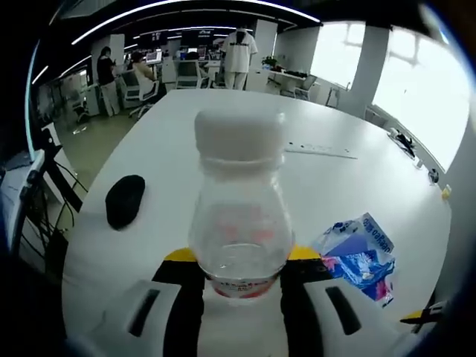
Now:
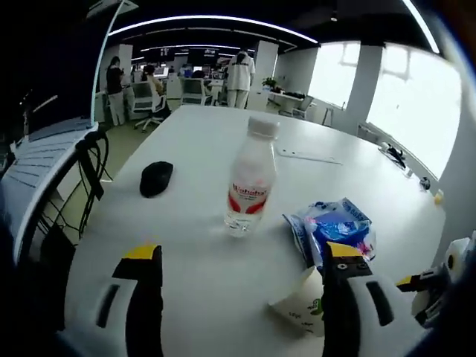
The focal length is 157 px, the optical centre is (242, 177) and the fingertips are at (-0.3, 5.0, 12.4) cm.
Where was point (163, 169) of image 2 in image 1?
[131, 190]
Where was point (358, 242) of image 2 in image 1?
[378, 281]
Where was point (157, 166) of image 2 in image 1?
[122, 187]
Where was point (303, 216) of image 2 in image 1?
[319, 248]
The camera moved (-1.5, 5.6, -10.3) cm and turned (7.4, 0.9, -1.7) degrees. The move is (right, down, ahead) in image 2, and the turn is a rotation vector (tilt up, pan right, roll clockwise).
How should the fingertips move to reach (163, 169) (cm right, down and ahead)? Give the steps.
Same point in image 1: (131, 190)
Lens distortion: significant, but it mostly cancels in the depth
With the camera's turn undone = (131, 190) rotated by (-7.4, -0.9, 1.7) degrees = (125, 208)
Parallax in y = 208 − 169 = 39 px
Pixels from centre = 208 − 177 = 31 px
Depth = (focal length × move down − pixels from centre × move ahead) / parallax = (157 × 5.6 − 31 × (-10.3)) / 39 = (879.2 − (-319.3)) / 39 = 1198.5 / 39 = 30.7 cm
Right of the camera ≈ -16.8 cm
Down from the camera ≈ -1.6 cm
Offset = (right, down, depth) − fingertips = (-16.8, -1.6, 30.7) − (-0.3, 5.0, 12.4) = (-16.5, -6.6, 18.3) cm
Between the fingers? no
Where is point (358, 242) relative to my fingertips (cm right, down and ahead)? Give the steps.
Same point in image 1: (378, 281)
Lens distortion: too large to triangulate
Estimated depth ≈ 20.0 cm
Right of the camera ≈ 20.1 cm
Down from the camera ≈ 11.3 cm
Offset = (right, down, depth) − fingertips = (20.1, 11.3, 20.0) − (-0.3, 5.0, 12.4) = (20.4, 6.3, 7.6) cm
Between the fingers? no
